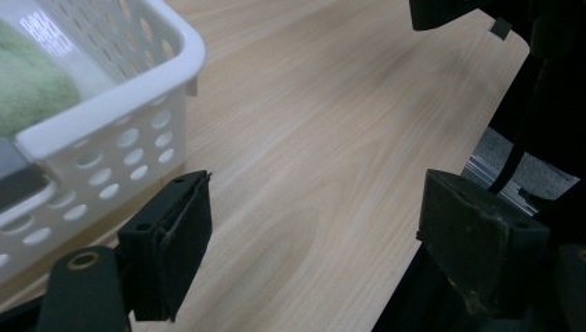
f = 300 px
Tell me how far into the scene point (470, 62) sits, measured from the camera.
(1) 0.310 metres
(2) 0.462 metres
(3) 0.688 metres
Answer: 1
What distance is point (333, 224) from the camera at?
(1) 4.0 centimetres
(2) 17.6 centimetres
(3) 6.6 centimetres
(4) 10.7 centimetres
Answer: 2
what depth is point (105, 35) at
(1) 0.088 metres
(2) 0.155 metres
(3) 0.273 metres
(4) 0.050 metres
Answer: 2
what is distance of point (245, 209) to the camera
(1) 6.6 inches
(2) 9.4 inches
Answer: 1
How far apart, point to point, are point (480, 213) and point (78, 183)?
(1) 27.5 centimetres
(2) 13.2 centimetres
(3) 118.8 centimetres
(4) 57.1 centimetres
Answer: 2
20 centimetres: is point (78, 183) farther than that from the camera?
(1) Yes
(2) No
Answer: 2
